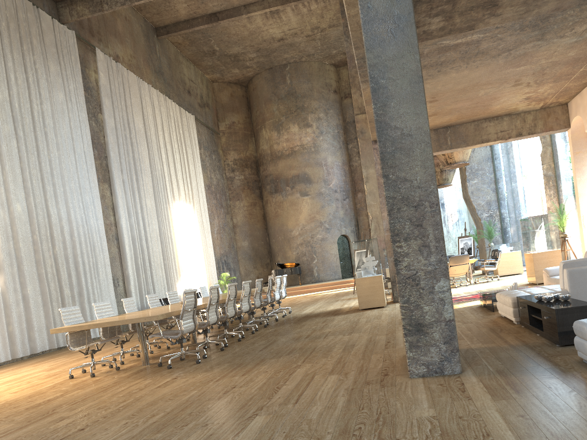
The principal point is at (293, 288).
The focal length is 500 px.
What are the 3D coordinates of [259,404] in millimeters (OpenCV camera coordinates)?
(-283, 981, 4254)

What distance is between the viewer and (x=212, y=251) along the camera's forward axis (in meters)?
22.7

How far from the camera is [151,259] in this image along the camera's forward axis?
1686cm

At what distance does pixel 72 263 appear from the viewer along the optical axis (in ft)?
42.2

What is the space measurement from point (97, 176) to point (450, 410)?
13.9 m

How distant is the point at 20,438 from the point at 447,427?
137 inches

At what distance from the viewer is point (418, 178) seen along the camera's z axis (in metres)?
4.29

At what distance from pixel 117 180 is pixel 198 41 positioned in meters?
9.89

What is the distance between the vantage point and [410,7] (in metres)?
4.23

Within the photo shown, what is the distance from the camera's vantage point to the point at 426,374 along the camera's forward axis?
438 cm

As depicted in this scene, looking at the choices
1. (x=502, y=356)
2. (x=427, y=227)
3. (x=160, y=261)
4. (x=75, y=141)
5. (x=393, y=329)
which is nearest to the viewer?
(x=427, y=227)

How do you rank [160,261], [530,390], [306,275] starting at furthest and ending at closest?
1. [306,275]
2. [160,261]
3. [530,390]

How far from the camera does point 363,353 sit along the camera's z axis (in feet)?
19.5

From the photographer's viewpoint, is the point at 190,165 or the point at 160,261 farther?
the point at 190,165

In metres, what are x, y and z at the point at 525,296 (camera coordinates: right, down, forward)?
(2.83, 0.10, 6.14)

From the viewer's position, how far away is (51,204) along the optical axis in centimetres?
1236

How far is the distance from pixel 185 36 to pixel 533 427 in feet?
73.8

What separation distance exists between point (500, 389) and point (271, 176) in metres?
23.9

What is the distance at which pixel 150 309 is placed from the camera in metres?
8.95

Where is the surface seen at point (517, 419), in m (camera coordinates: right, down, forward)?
(1.35, 0.79, 3.03)

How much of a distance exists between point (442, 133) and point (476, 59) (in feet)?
13.0

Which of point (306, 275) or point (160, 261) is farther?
point (306, 275)

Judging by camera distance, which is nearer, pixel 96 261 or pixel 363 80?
pixel 363 80
